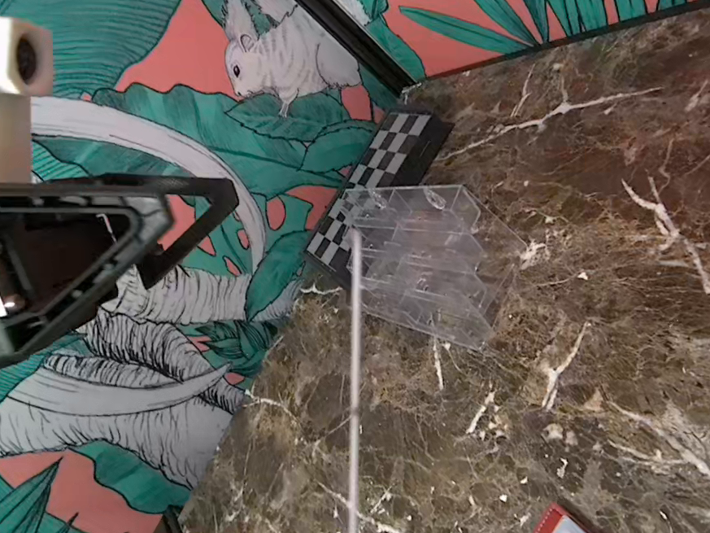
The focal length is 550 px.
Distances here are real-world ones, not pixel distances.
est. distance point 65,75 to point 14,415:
41.3 centimetres.
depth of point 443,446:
47.9 centimetres.
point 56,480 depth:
73.7 centimetres.
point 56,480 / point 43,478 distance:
1.7 centimetres.
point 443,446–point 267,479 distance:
27.0 centimetres.
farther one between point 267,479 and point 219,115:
Point 219,115.
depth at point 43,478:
72.8 centimetres.
